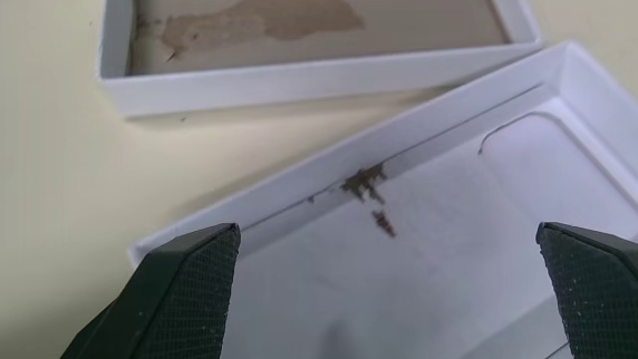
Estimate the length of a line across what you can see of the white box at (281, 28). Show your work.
Real size ≈ 20.3 cm
Edge pixels: (103, 28), (538, 28)
Apparent size = 538 - 103 = 435 px
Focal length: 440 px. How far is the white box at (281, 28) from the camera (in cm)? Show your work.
Depth = focal length × real size / apparent size = 440 × 20.3 / 435 = 20.5 cm
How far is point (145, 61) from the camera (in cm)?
20.1
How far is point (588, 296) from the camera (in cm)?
8.3
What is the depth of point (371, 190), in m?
0.188
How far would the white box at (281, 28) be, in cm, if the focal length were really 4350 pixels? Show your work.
Depth = focal length × real size / apparent size = 4350 × 20.3 / 435 = 203.0 cm
